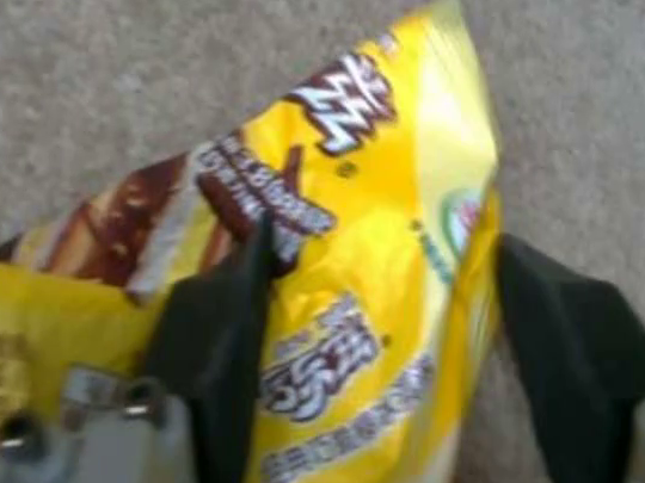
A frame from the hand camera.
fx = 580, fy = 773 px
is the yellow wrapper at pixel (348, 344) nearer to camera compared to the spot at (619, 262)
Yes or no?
yes
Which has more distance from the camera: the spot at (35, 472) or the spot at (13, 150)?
the spot at (13, 150)
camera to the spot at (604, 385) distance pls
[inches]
~3.2 in
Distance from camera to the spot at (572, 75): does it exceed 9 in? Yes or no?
no
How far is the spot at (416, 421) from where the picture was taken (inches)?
~4.2 in
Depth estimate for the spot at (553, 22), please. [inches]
~7.1 in
